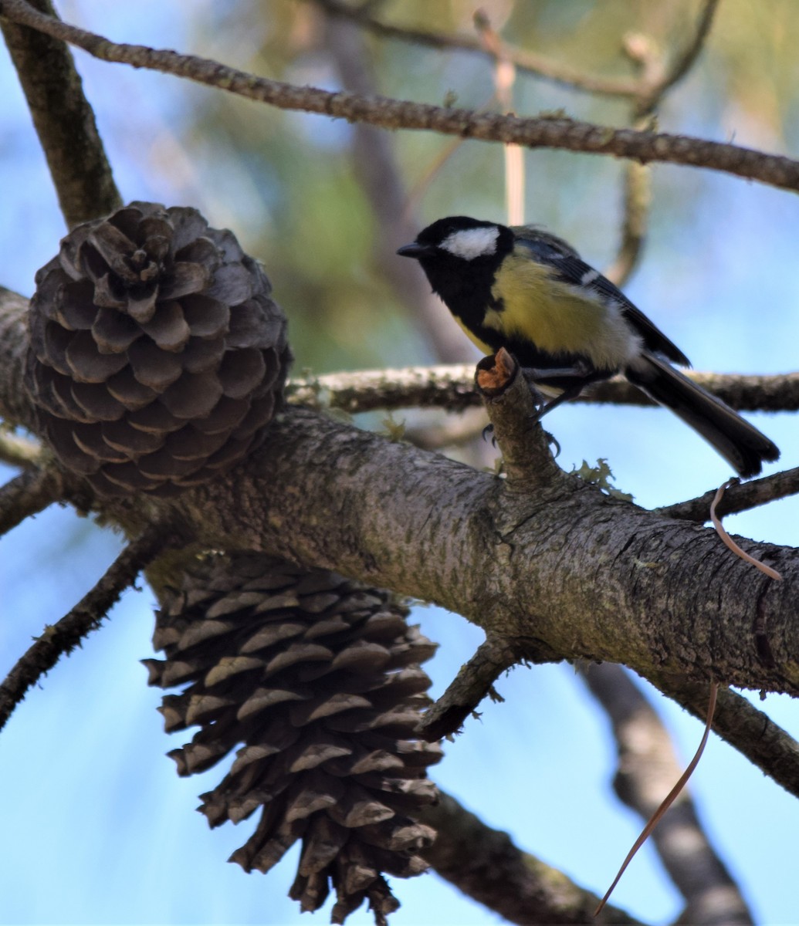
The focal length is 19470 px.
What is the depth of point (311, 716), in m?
5.42
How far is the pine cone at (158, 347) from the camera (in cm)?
544.0
